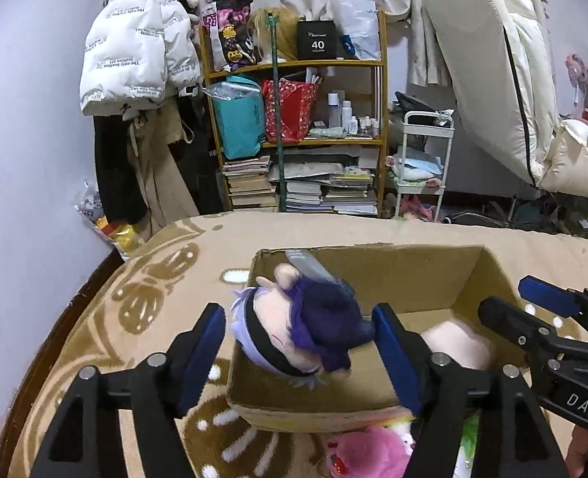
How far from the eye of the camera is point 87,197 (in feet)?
2.695

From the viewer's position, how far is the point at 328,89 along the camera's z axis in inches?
39.33

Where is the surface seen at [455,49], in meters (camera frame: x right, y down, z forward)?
(0.593, -0.701, 0.623)

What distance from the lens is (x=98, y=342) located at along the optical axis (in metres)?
0.282

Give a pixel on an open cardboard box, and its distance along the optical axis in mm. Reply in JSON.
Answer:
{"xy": [390, 276], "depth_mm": 252}

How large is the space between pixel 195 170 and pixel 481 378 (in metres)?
1.194

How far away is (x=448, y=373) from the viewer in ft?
0.207

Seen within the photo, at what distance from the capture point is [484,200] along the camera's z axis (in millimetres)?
1251

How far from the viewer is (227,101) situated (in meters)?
0.825

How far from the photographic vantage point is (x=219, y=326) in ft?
0.345

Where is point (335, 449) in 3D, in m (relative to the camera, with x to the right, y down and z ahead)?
(0.032, 0.166, 0.153)

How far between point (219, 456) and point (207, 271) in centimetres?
27.3

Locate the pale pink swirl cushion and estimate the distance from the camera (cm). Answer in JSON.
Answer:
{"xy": [457, 340], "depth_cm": 20.3}

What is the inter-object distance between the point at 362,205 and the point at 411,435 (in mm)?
1041

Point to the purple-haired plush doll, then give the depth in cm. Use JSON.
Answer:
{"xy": [302, 327], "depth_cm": 10.6}

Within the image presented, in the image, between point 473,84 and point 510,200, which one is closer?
point 473,84

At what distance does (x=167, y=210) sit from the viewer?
104.9cm

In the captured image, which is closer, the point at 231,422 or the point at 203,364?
the point at 203,364

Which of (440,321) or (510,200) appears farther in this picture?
(510,200)

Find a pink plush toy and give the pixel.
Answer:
(366,466)

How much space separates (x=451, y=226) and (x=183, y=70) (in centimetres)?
93.8
